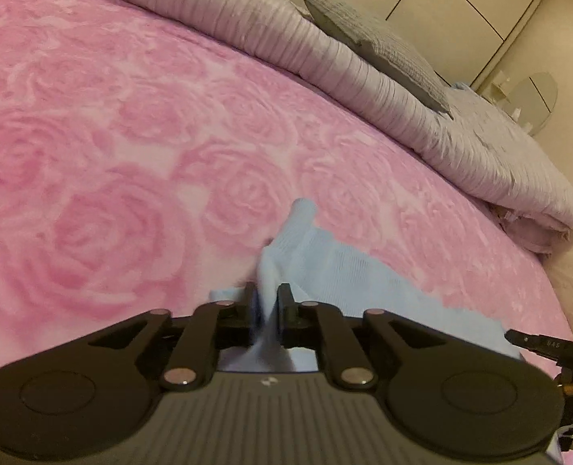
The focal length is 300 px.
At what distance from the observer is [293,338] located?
0.326 ft

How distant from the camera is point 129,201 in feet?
0.558

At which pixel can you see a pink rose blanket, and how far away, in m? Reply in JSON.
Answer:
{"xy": [112, 129], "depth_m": 0.198}

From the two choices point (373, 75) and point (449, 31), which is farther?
point (449, 31)

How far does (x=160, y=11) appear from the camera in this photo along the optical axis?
1.314 feet

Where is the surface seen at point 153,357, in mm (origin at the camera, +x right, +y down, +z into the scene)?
(-35, 34, 72)

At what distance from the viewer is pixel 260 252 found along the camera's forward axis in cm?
20.8

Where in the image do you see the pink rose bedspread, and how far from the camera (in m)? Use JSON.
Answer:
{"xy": [112, 160], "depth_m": 0.180}

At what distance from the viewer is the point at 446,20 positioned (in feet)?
4.254

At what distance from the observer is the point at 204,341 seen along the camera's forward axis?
2.99 inches

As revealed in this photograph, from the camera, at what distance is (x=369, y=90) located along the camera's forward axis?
50.7 centimetres

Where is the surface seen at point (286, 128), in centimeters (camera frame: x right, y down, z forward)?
(0.1, -12.6, 35.3)

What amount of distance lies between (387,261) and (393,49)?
496mm

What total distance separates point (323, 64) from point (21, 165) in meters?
0.488

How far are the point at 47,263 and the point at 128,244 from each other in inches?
1.92

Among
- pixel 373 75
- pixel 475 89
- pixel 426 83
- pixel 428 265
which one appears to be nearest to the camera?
pixel 428 265

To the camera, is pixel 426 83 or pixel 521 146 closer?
pixel 426 83

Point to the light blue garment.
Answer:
(339,278)

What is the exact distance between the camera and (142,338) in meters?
0.072

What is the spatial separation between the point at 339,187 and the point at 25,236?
294 mm
